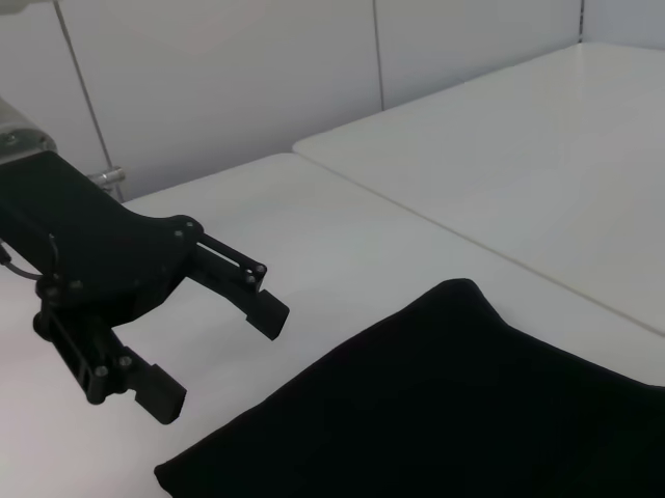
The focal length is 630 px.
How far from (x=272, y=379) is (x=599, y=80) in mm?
694

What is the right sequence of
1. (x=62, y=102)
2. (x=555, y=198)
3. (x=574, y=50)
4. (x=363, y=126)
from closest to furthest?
(x=555, y=198), (x=62, y=102), (x=363, y=126), (x=574, y=50)

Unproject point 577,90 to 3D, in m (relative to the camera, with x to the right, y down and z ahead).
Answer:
(0.320, -0.216, 0.855)

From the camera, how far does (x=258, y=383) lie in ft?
1.383

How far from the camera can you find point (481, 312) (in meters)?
0.445

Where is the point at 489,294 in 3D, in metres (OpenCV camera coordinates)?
(0.114, 0.033, 0.476)

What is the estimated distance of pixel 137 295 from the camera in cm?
30.2

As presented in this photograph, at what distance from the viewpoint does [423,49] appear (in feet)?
2.991

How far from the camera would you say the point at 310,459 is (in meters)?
0.357

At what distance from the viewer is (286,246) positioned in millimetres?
583

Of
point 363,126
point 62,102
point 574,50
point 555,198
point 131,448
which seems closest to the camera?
point 131,448

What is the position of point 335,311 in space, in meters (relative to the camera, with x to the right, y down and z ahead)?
(-0.003, 0.047, 0.481)

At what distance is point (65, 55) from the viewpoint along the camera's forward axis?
0.692 meters

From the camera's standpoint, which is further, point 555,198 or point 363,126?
point 363,126

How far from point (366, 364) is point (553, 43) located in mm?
814

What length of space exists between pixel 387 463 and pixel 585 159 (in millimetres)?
444

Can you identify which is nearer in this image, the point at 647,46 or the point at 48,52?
the point at 48,52

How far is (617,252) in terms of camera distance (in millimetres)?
503

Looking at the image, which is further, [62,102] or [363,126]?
[363,126]

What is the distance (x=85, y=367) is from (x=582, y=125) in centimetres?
64.4

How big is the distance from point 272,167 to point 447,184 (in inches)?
8.71

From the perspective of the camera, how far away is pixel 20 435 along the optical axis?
411 mm

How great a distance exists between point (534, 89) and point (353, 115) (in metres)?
0.253
